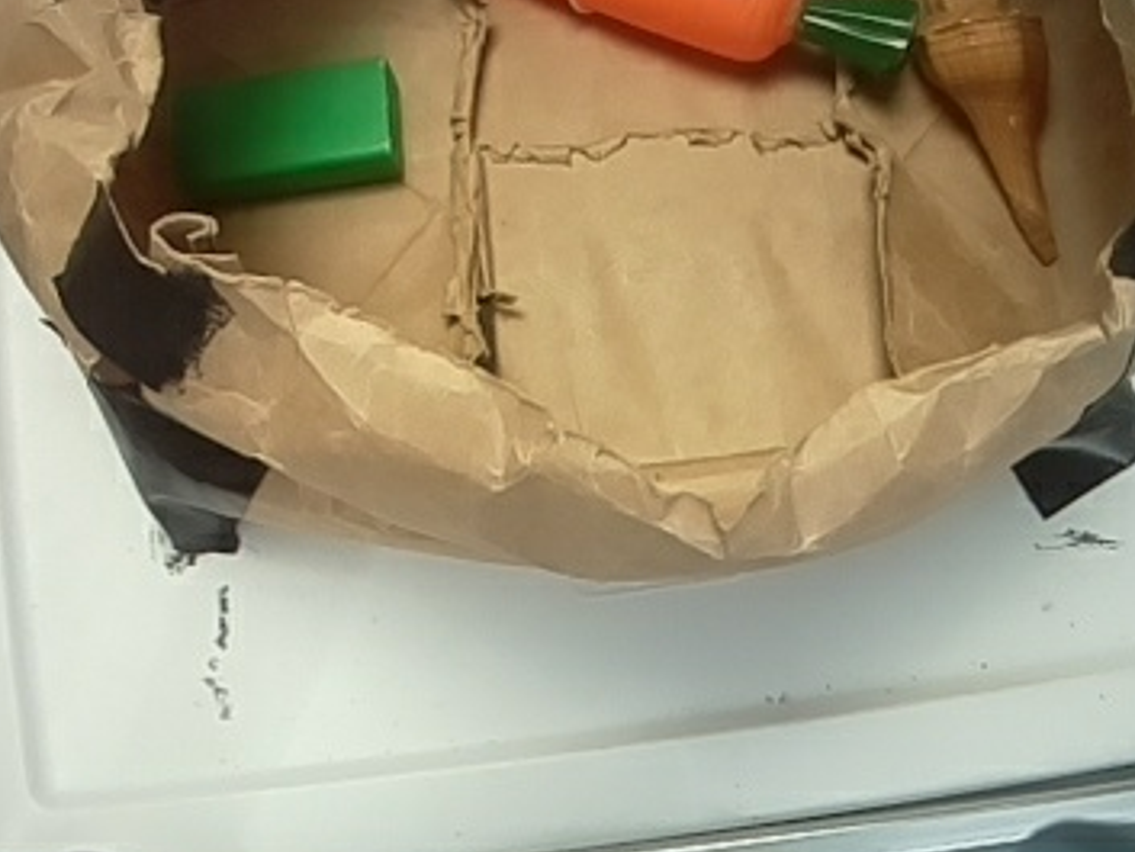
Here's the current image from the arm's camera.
Estimate the actual length of the green block. I need it in cm. Answer in JSON. -> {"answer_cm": 6.2}
Tell me how wide the green block is. I need it in cm. Answer in JSON. -> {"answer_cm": 3.3}
